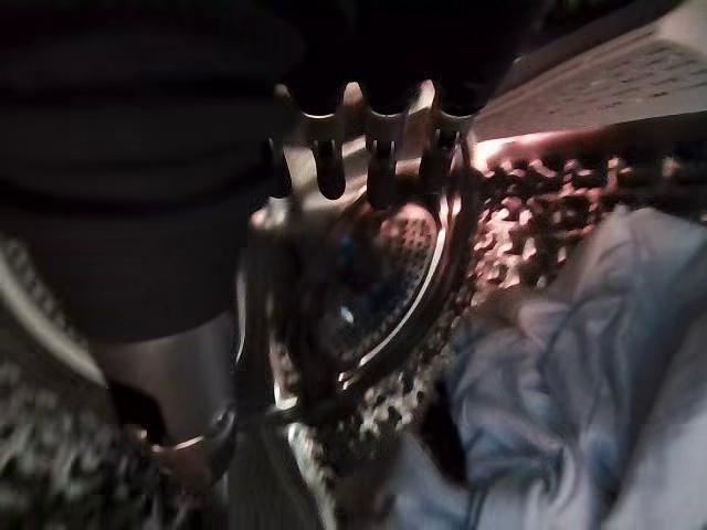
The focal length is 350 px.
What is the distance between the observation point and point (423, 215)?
0.451m

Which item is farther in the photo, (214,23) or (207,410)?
(207,410)

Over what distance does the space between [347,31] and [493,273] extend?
0.403m

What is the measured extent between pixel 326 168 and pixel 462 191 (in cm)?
30.5

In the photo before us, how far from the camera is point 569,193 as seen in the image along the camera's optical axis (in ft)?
1.214

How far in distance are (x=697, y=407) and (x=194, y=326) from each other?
180 millimetres

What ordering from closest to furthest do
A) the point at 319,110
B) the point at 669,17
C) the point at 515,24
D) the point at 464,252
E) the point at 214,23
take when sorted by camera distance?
the point at 214,23 < the point at 515,24 < the point at 319,110 < the point at 669,17 < the point at 464,252

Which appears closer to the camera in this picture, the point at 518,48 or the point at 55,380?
the point at 518,48

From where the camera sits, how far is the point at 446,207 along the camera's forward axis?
43.0 centimetres

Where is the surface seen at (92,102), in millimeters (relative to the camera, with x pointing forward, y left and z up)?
(44, 31, 23)

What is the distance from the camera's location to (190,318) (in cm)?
7.2

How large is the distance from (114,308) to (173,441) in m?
0.040

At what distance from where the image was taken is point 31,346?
29.7 cm

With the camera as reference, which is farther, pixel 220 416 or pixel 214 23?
pixel 220 416

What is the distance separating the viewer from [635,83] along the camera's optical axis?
266 mm

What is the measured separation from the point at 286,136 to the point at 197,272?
0.031 meters

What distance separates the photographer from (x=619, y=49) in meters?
0.247

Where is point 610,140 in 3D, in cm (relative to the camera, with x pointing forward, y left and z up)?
(33.8, -26.5, 13.7)

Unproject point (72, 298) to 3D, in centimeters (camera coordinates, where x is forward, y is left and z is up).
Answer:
(6.3, 4.8, -0.3)

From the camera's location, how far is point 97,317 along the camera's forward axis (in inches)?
2.60

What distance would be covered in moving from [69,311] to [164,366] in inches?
0.81

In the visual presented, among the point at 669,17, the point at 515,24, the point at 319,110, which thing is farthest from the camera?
the point at 669,17

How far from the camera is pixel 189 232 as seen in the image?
0.060 metres
